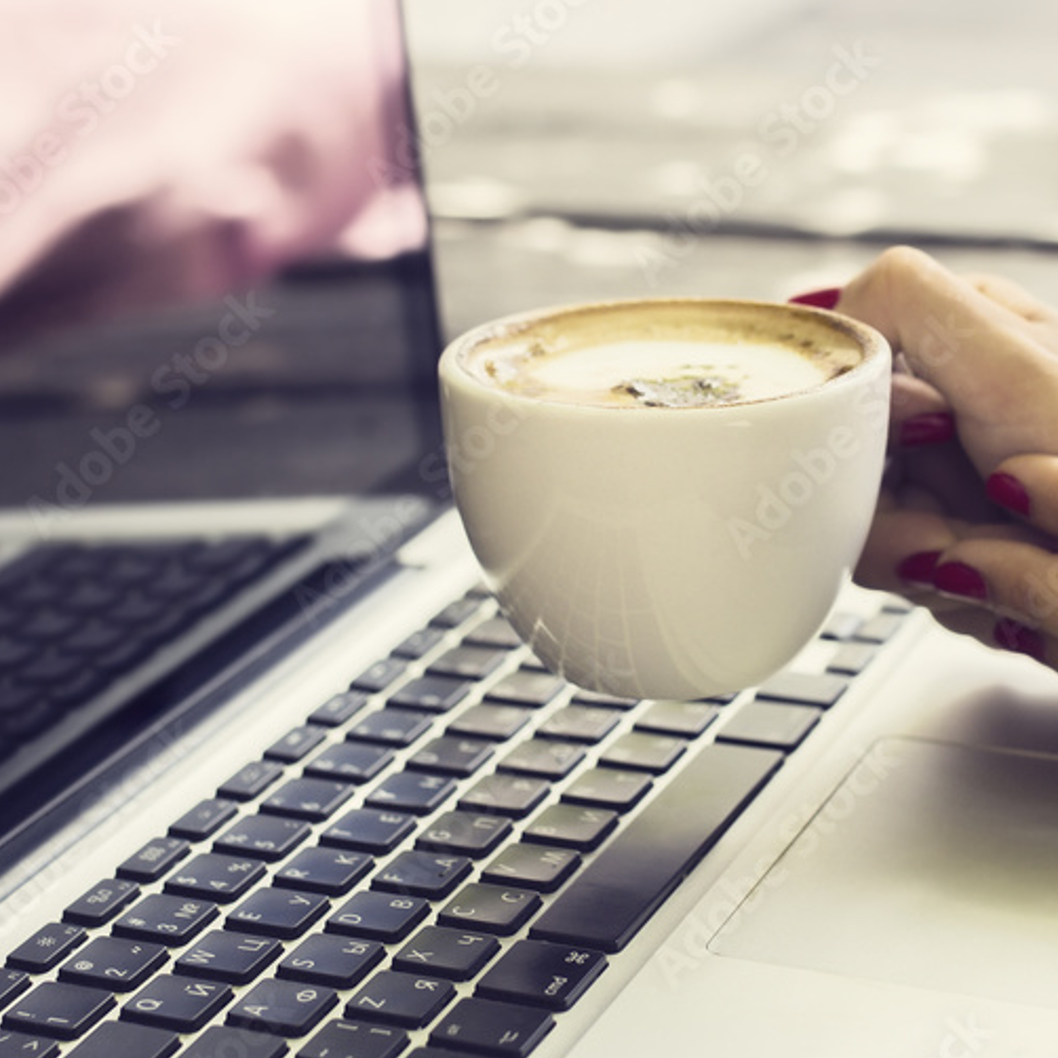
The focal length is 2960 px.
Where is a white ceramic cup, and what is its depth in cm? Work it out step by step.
Location: (667, 502)
Endpoints: (460, 511), (873, 494)
Size in pixels = √((873 - 460)² + (511 - 494)²) = 413 px
Actual size ≈ 7.7 cm
Depth = focal length · actual size / size in pixels = 2960 · 7.7 / 413 = 55.2 cm
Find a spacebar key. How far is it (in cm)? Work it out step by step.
Location: (656, 850)
Endpoints: (551, 941), (763, 749)
Size in pixels = √((763 - 551)² + (941 - 749)²) = 286 px
Actual size ≈ 5.4 cm
Depth = focal length · actual size / size in pixels = 2960 · 5.4 / 286 = 55.9 cm
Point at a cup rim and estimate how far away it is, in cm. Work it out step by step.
Location: (530, 317)
Endpoints: (437, 359), (888, 346)
Size in pixels = √((888 - 437)² + (359 - 346)²) = 451 px
Actual size ≈ 8.8 cm
Depth = focal length · actual size / size in pixels = 2960 · 8.8 / 451 = 57.8 cm
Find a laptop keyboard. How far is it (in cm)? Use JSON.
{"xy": [382, 903], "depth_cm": 54.5}
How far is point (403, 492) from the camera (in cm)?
74.1
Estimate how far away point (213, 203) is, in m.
0.697
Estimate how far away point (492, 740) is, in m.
0.606
